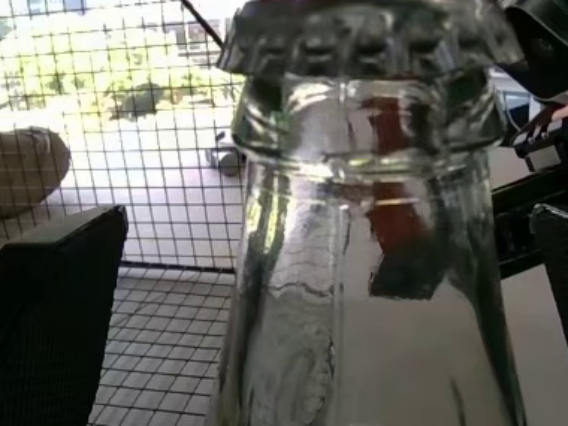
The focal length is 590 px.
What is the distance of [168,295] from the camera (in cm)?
36.7

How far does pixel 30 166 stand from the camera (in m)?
0.520

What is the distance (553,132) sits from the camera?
0.203 metres

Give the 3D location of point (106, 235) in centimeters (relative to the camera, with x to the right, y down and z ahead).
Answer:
(-2.7, 0.3, 9.0)

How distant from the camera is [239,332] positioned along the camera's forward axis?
86 mm

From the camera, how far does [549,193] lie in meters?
0.193

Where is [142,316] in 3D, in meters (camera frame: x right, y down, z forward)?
(-0.082, 0.060, 0.346)

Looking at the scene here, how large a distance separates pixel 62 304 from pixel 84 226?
0.015 meters

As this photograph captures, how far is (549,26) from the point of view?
0.624 feet

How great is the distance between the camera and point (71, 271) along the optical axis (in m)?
0.075

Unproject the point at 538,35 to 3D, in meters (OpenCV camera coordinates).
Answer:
(0.085, -0.059, 0.194)

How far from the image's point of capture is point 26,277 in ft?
0.226

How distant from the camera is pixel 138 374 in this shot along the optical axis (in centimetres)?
29.2
